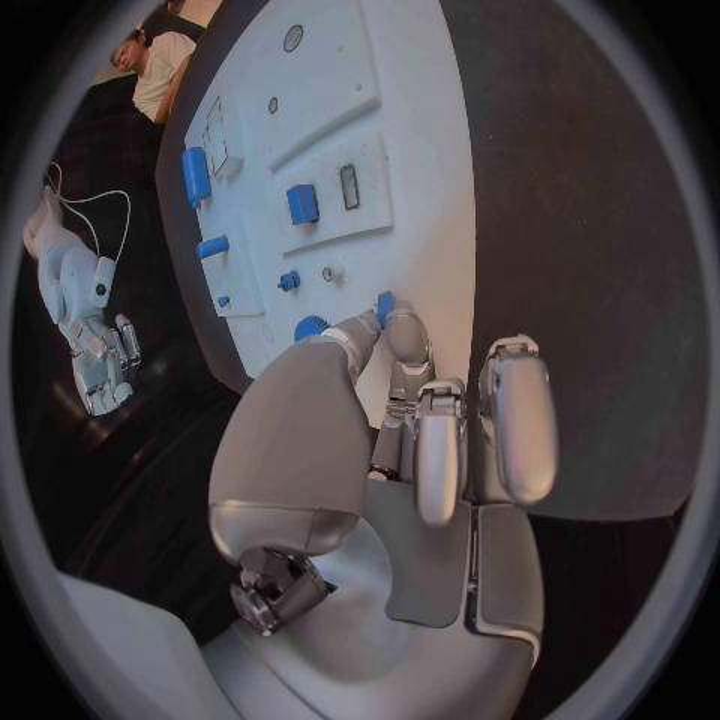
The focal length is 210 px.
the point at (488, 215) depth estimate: 9.7 centimetres
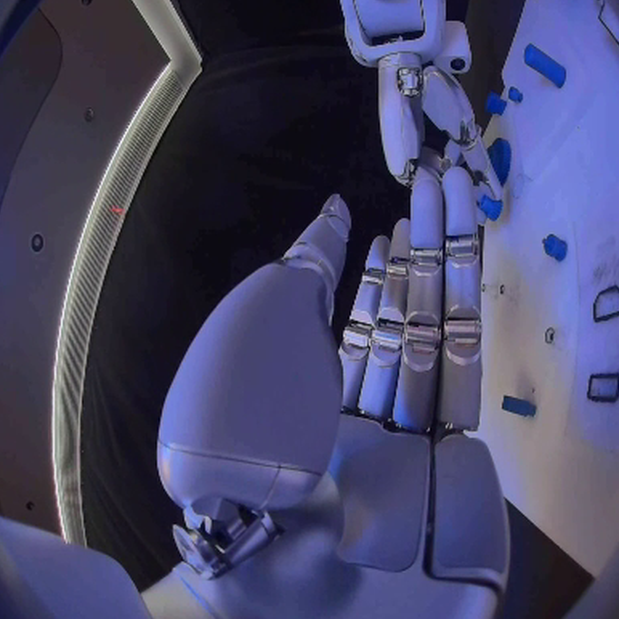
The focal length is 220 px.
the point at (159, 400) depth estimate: 74.3 centimetres
